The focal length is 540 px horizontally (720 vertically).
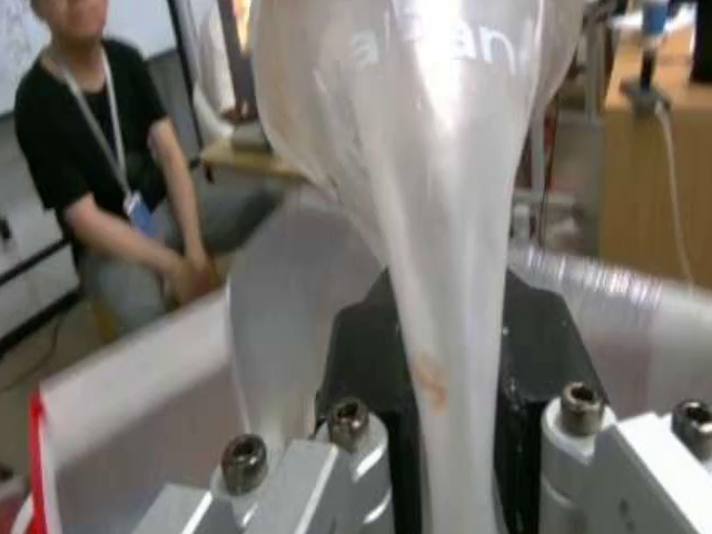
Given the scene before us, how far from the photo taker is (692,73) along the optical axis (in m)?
1.199

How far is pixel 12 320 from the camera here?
244.5 centimetres

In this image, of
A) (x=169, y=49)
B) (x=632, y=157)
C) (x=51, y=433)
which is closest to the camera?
(x=51, y=433)

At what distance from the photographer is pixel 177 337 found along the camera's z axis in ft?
1.280

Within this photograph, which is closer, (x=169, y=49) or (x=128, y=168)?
(x=128, y=168)

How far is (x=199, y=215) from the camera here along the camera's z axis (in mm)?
1801

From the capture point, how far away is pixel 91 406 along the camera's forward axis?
0.353 m

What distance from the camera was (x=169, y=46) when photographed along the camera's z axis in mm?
2673

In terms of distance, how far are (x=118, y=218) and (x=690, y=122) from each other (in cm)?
154.2

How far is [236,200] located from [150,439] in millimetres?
1461

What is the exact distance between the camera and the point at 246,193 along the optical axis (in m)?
1.794

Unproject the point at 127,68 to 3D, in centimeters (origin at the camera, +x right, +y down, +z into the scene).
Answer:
(-69.8, -45.8, 169.2)

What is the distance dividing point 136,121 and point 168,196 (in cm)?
20.3

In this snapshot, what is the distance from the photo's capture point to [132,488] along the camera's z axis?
35.2 cm

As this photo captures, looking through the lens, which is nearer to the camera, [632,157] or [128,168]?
[632,157]

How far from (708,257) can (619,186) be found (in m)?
0.246

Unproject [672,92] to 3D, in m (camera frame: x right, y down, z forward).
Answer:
(0.734, -0.303, 1.190)
